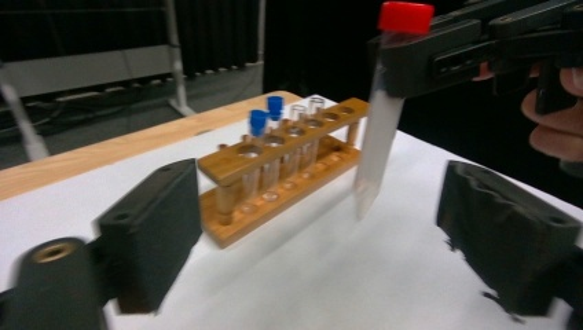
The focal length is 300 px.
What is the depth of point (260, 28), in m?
2.533
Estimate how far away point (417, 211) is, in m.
0.352
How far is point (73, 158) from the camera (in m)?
0.409
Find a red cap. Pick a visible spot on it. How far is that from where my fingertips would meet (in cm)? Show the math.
Where the fingertips would meet: at (319, 182), depth ~ 11.2 cm
Red cap: at (406, 17), depth ~ 12.1 cm
Ahead = object depth - fingertip depth = 12.1 - 11.2 = 0.9 cm
Right of the fingertips ~ 3.7 cm
Down from the fingertips ~ -6.7 cm
Total distance = sqrt(ahead**2 + right**2 + down**2) = sqrt(0.9**2 + 3.7**2 + (-6.7)**2) = 7.7 cm
